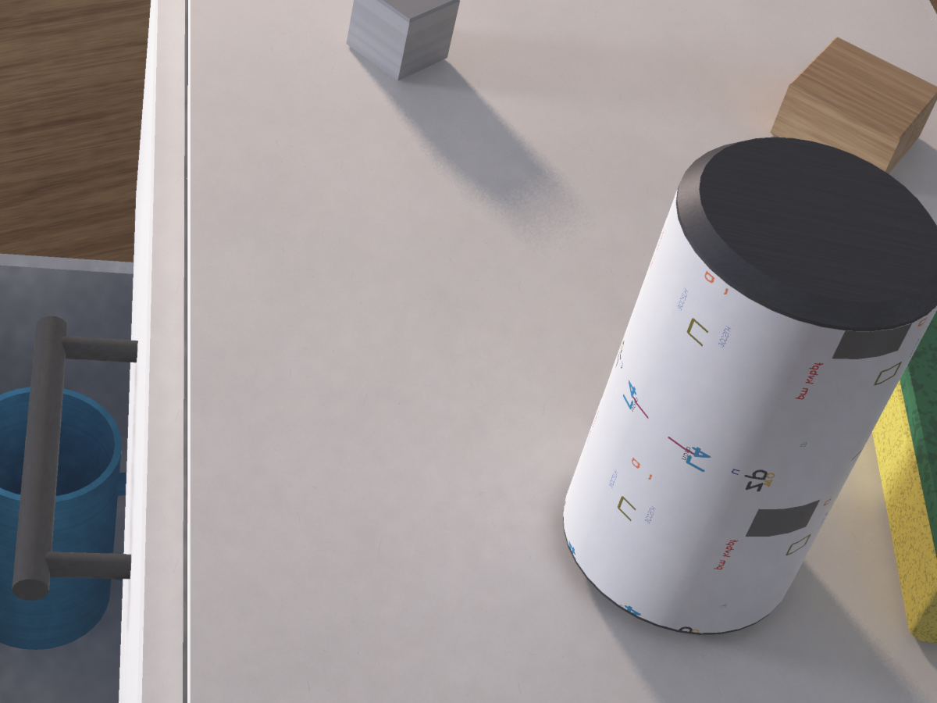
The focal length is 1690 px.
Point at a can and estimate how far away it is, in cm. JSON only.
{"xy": [749, 380], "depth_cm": 38.4}
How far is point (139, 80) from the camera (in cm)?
120.2
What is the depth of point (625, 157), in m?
0.60
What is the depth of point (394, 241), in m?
0.54
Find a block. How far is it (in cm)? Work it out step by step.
Location: (856, 105)
Endpoints: (793, 79), (915, 141)
Size in the image = √((915 - 793)² + (141 - 79)²) = 137 px
True size ≈ 5.3 cm
Distance = focal length · true size / size in the image = 1690 · 5.3 / 137 = 65.4 cm
